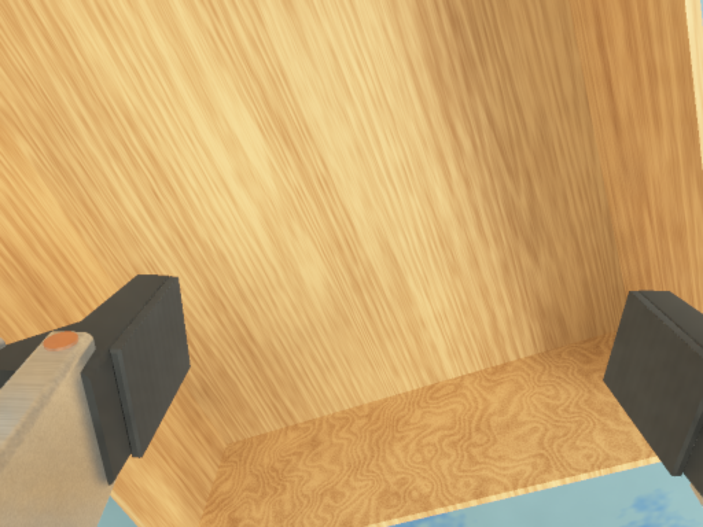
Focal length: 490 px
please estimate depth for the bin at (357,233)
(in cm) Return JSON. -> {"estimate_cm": 21.4}
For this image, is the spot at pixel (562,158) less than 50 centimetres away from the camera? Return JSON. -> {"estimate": true}
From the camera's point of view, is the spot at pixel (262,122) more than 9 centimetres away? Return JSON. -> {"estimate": true}
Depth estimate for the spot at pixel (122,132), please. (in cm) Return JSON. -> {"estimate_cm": 19.8}
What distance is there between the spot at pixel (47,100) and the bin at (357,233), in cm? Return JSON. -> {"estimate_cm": 13.6}
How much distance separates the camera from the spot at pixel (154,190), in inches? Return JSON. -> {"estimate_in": 8.2}
